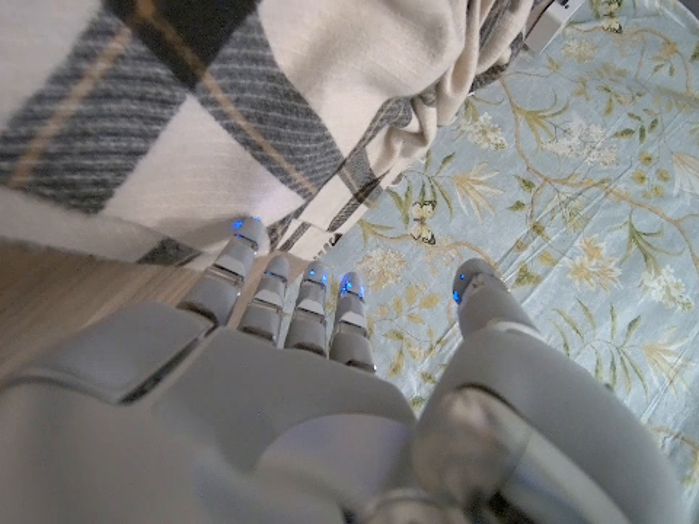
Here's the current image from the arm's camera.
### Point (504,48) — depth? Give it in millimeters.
It's about 323 mm away.

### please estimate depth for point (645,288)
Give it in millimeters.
Roughly 619 mm.

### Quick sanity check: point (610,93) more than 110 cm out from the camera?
nope

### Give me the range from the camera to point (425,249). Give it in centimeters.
Close to 59.9 cm.

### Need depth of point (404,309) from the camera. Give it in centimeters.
Looks like 56.6 cm.

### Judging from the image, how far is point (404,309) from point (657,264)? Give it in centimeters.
About 49.6 cm.

